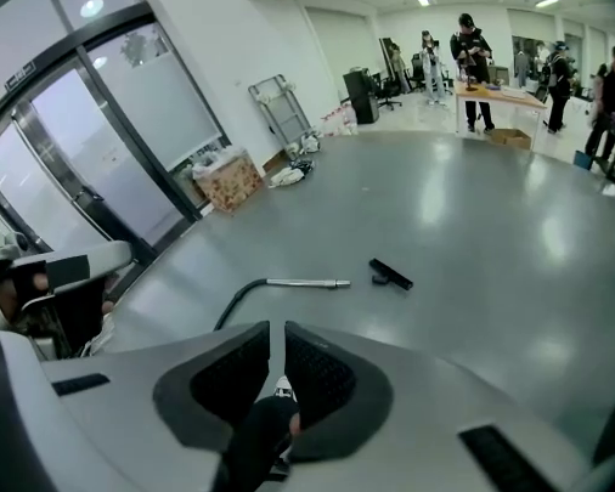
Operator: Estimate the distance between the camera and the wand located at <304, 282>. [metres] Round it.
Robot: Roughly 1.0 m
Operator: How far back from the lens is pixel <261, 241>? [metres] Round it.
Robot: Roughly 1.4 m
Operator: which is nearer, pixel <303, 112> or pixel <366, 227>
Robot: Pixel <366, 227>
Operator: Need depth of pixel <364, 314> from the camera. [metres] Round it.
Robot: Roughly 0.8 m
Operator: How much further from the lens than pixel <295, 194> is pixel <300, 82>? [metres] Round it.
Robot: Roughly 0.4 m
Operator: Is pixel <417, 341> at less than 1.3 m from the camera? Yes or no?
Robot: Yes
